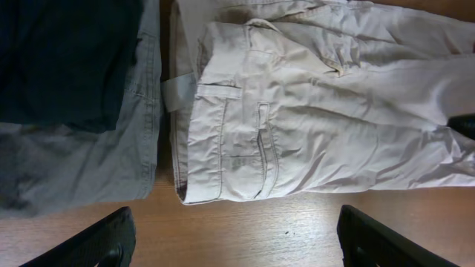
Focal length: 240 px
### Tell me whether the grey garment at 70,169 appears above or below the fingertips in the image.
Above.

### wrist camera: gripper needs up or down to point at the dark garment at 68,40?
Up.

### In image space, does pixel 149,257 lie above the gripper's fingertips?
Nope.

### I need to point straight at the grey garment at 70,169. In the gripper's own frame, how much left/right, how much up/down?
Left 15.3 cm, then down 5.3 cm.

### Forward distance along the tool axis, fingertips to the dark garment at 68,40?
12.8 cm.

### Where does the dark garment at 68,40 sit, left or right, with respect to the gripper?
Left.

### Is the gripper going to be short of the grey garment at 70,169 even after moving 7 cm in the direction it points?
Yep.

